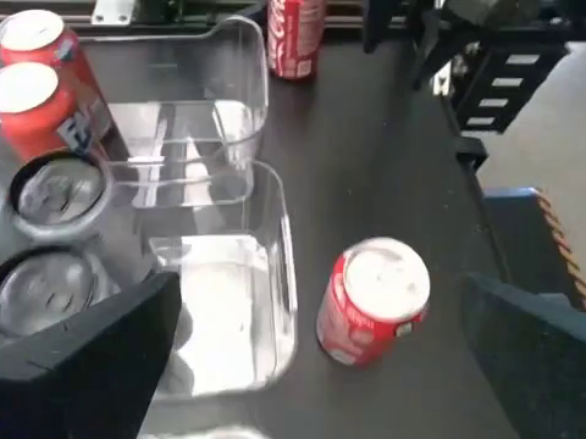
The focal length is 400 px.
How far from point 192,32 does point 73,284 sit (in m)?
0.451

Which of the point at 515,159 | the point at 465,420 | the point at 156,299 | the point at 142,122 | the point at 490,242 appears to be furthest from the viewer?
the point at 515,159

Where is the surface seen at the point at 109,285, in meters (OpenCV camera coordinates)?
(-0.095, 0.035, 0.203)

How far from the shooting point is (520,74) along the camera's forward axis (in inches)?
25.31

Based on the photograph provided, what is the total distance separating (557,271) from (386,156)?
3.823 ft

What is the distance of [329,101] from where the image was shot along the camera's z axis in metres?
0.495

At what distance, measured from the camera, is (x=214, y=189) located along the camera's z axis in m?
0.420

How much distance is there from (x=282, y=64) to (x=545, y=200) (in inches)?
52.40

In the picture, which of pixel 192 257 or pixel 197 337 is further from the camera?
pixel 192 257

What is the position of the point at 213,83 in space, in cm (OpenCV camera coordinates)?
(-10.2, -17.3, 50.3)

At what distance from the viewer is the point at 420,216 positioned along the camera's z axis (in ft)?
1.367

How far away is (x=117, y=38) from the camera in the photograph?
0.530 metres

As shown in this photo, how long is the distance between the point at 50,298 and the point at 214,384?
171mm

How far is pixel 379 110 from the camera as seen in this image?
0.492 meters

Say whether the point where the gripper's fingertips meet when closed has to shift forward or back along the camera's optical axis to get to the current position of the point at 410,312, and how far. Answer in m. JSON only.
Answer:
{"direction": "forward", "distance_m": 0.131}

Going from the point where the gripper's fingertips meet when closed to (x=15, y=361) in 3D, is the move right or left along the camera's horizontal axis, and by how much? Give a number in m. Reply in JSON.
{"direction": "left", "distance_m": 0.051}

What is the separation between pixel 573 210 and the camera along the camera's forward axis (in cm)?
144.7

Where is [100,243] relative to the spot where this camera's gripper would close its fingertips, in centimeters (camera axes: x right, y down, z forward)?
(-12.0, -0.6, 11.7)

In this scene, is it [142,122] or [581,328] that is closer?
[581,328]

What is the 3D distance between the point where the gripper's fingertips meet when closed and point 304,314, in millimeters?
257

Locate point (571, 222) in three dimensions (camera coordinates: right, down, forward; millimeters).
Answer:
(999, 11, 1418)

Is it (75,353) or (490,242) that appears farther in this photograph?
(490,242)

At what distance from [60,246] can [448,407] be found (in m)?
0.311

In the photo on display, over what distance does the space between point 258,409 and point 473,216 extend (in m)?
0.288

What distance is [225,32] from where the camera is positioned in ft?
1.799

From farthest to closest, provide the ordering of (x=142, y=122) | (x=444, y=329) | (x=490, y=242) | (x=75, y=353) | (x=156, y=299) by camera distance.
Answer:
(x=142, y=122)
(x=490, y=242)
(x=444, y=329)
(x=156, y=299)
(x=75, y=353)

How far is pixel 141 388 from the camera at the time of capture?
0.274 ft
